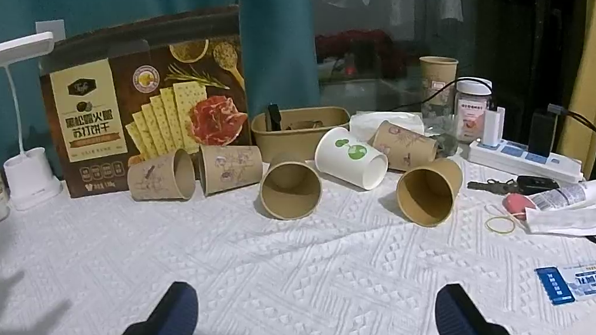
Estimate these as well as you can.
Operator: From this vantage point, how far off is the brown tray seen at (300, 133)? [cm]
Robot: 55.6 cm
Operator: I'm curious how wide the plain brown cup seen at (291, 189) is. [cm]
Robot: 7.6 cm
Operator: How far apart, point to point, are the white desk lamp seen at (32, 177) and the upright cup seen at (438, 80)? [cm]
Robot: 76.4 cm
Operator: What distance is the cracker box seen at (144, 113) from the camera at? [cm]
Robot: 48.4 cm
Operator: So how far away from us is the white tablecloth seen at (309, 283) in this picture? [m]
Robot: 0.338 m
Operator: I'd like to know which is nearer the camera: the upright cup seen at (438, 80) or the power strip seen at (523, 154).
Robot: The power strip
